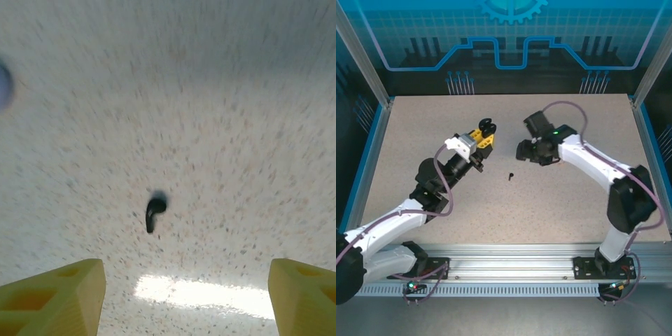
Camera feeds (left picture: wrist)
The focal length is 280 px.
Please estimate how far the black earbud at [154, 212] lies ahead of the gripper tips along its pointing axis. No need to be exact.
That'd be 12 cm.
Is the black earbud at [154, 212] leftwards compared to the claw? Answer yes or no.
yes
